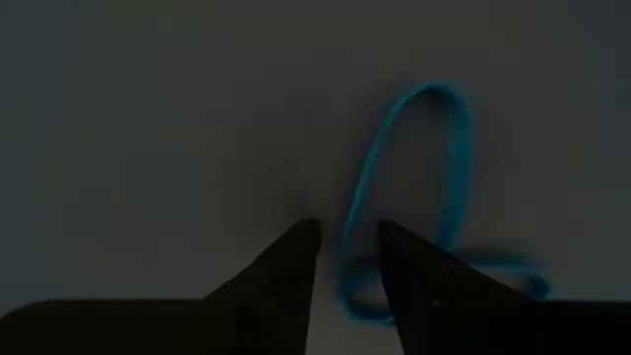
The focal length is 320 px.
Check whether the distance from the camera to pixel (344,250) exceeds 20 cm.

No

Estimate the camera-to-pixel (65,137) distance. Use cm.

9.5 cm

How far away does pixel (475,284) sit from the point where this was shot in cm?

6.4 cm

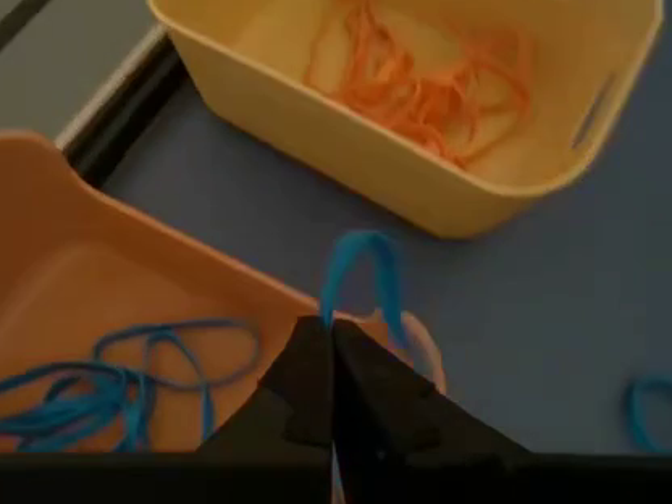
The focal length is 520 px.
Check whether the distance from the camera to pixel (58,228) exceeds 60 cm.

No

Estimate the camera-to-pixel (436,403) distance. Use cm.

7.2 cm

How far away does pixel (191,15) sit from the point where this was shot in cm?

26.2 cm

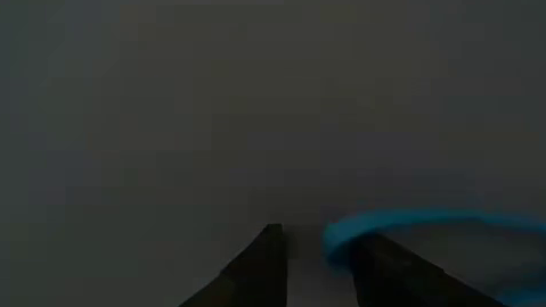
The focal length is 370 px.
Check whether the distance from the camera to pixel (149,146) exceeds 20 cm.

No

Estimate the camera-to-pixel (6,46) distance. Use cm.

11.7 cm

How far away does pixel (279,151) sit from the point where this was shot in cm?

11.4 cm

